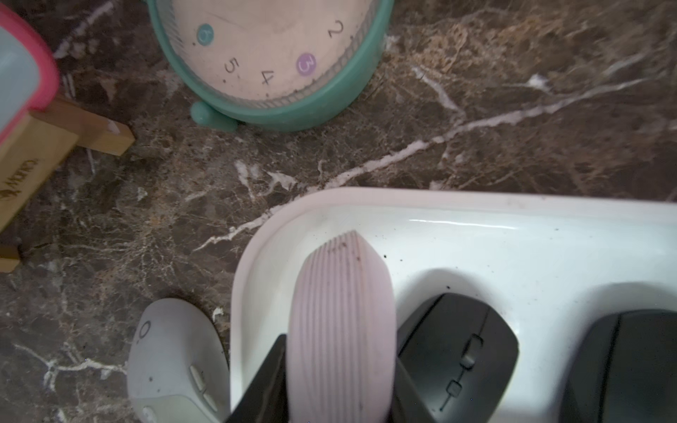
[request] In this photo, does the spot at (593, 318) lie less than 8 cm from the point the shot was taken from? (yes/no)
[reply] No.
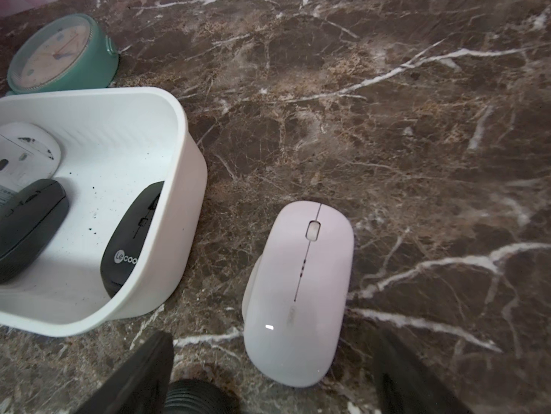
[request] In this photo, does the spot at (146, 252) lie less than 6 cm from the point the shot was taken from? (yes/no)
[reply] No.
